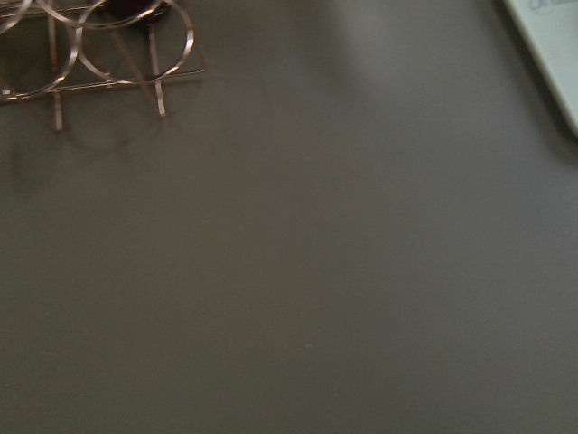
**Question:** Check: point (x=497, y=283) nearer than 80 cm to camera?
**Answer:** Yep

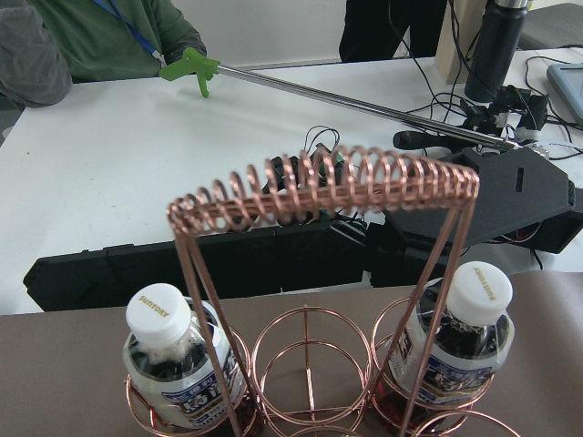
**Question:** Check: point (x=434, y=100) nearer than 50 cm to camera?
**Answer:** Nope

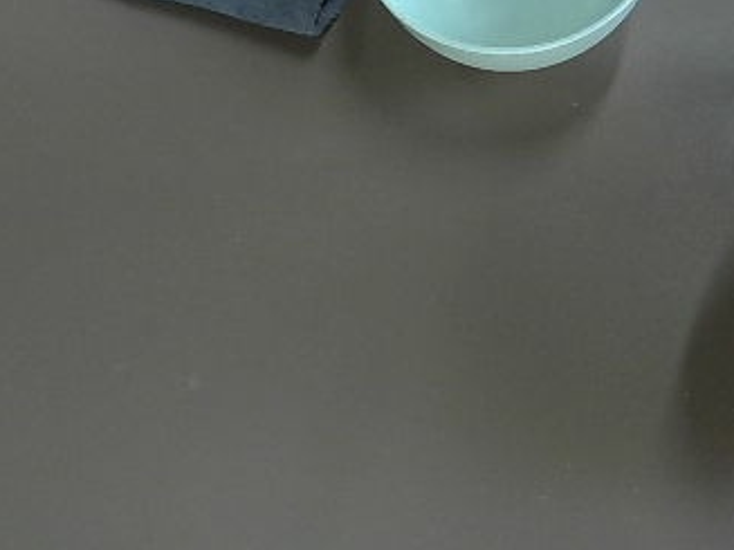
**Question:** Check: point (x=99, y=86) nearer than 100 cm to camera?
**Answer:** Yep

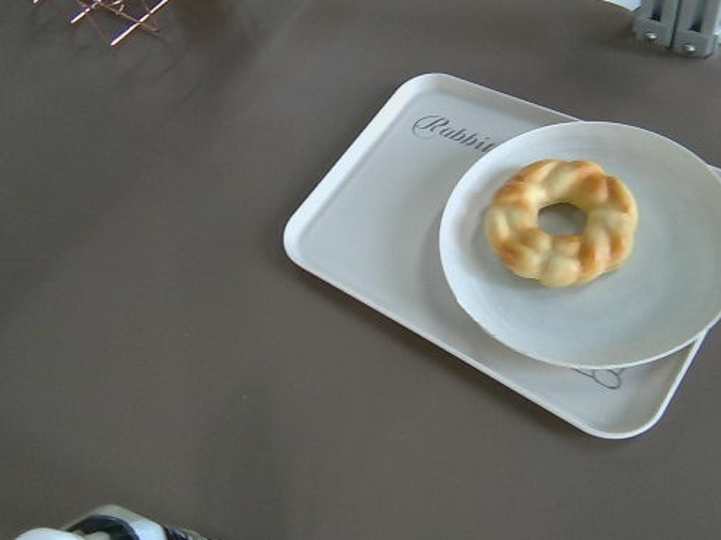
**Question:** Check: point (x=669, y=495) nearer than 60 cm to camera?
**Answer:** Yep

